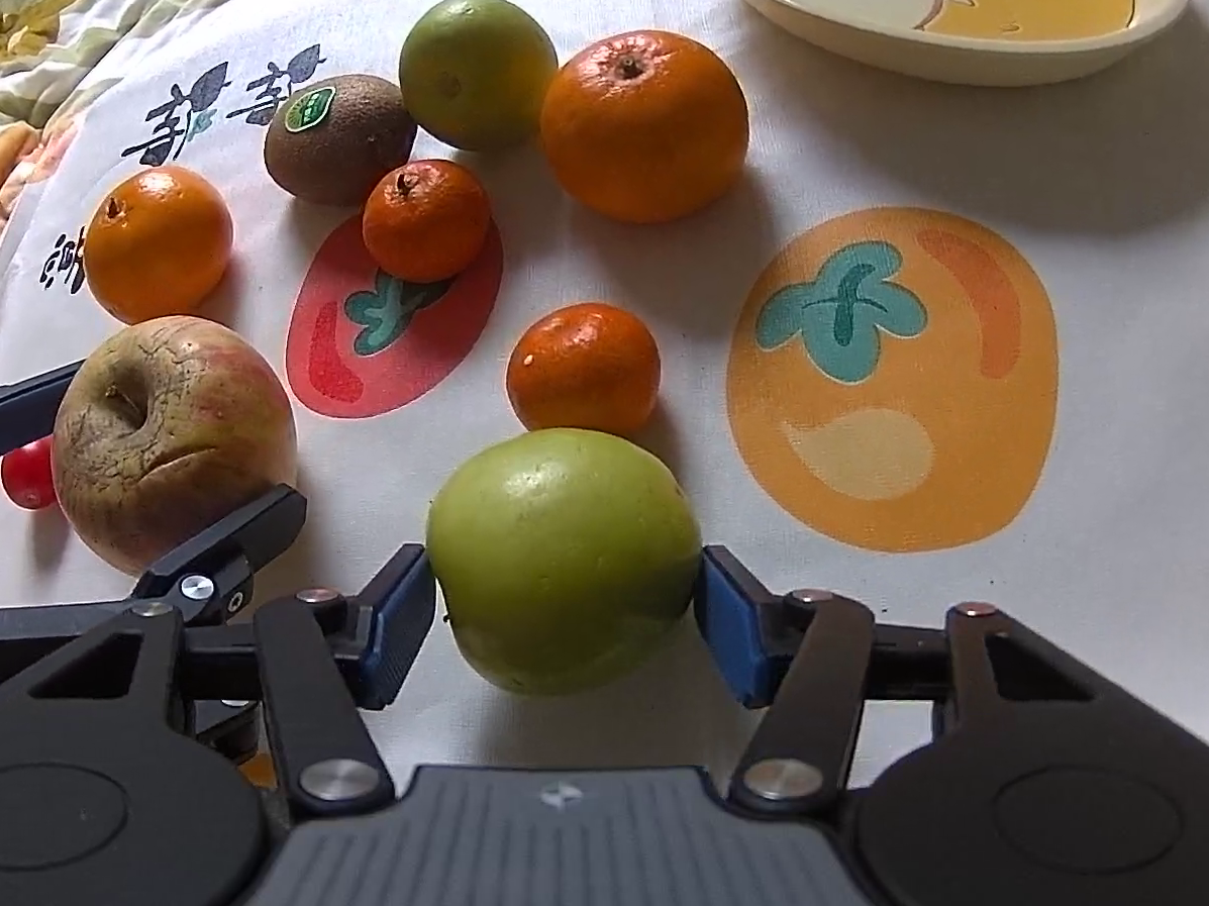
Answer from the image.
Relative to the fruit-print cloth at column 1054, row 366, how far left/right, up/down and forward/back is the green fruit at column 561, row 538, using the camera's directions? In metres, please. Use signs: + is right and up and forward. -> [-0.127, -0.030, -0.041]
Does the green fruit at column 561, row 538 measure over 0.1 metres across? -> No.
